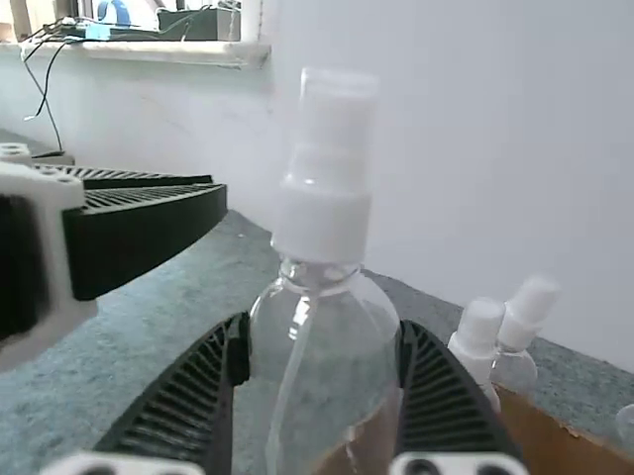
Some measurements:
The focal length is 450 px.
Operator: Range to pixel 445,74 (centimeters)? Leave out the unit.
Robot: 46.0
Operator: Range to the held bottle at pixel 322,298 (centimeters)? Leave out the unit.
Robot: 10.9
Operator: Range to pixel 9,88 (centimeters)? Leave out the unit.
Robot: 122.6
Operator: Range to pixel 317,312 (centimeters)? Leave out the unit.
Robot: 11.0
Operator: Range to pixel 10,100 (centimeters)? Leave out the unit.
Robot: 124.3
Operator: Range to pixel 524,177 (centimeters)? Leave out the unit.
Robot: 43.4
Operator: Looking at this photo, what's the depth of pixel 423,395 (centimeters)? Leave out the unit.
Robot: 9.7
